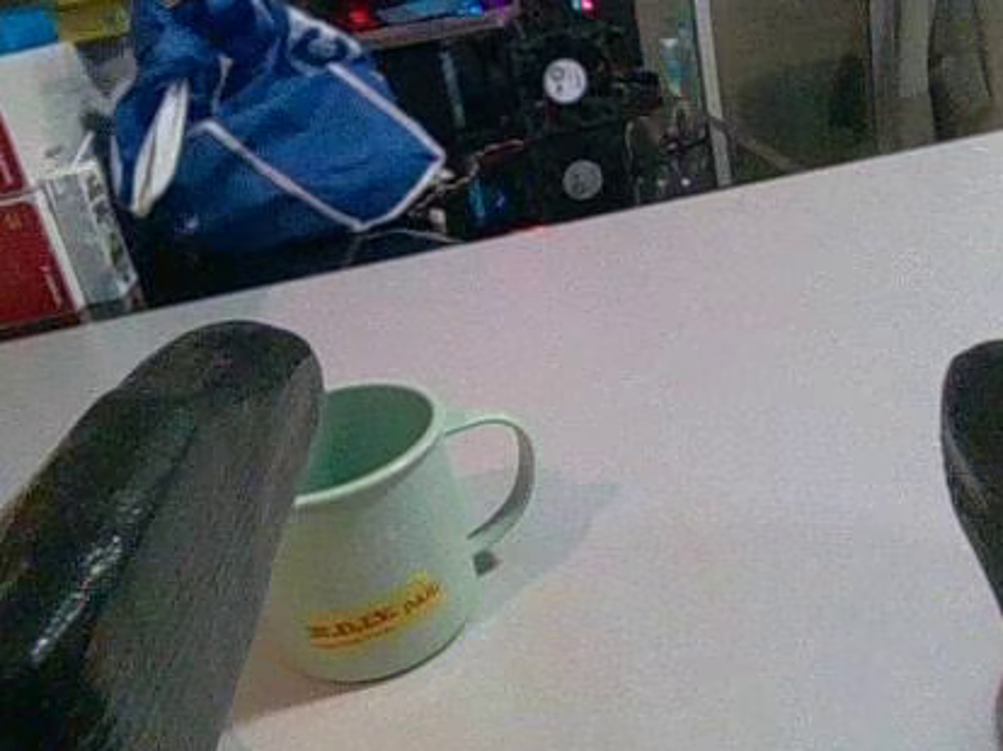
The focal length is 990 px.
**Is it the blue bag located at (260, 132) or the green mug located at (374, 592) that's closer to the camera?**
It's the green mug.

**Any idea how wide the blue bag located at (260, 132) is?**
The blue bag located at (260, 132): about 25.1 centimetres.

